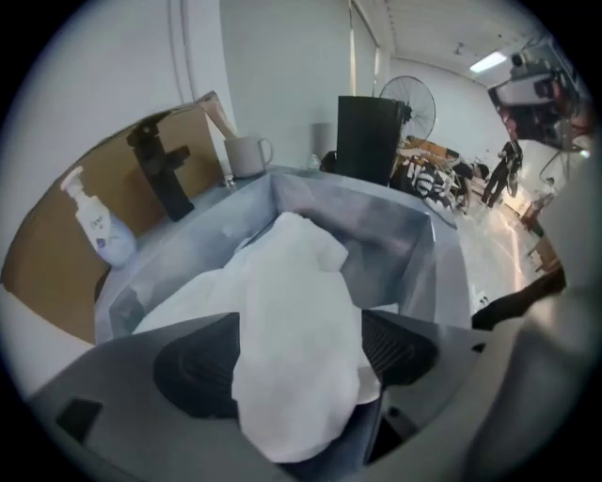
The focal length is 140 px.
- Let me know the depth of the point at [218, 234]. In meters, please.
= 0.256
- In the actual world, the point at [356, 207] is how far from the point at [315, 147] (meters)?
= 1.073
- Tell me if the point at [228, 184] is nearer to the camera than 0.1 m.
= no
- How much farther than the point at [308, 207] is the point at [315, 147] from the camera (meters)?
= 0.734
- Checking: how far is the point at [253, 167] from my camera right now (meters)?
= 0.285
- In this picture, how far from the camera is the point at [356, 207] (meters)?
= 0.256
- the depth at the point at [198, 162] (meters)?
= 0.261
